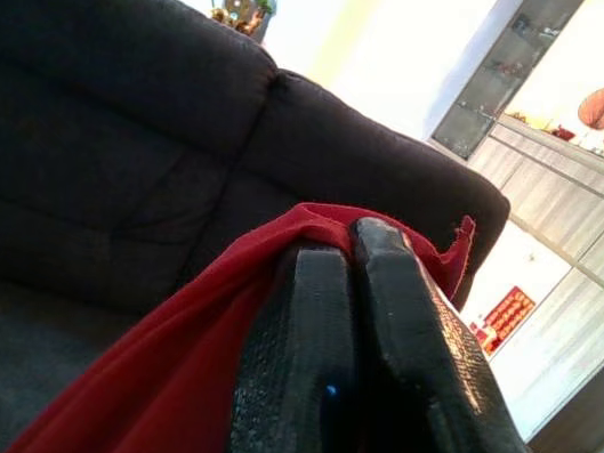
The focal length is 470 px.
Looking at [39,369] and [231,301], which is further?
[39,369]

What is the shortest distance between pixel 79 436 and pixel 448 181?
3.038ft

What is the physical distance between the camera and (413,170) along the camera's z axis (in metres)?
0.91

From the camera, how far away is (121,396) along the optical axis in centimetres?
10.0

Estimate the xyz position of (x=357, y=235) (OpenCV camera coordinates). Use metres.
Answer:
(0.010, 0.002, 0.085)

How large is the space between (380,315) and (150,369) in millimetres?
60

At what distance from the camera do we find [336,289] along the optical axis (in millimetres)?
69

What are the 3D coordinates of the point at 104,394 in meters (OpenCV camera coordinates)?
(-0.042, 0.036, 0.100)

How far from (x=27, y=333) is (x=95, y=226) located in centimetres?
19.3

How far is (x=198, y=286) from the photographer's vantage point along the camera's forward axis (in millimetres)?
101

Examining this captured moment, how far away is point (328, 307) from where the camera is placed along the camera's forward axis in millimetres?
65

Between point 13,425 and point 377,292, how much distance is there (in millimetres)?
634

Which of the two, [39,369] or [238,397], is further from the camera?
[39,369]

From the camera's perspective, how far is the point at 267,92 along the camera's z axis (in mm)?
804

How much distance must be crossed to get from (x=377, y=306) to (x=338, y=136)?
0.82 meters

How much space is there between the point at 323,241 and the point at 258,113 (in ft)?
2.48

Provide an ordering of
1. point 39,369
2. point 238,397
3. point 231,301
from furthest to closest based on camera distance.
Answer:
point 39,369, point 231,301, point 238,397

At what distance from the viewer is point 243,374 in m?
0.06

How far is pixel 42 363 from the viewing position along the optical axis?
63.8 cm

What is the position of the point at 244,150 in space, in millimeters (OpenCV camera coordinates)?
(-102, -137, 824)

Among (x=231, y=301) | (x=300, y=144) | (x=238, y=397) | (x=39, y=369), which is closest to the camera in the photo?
(x=238, y=397)

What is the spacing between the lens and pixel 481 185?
984 mm
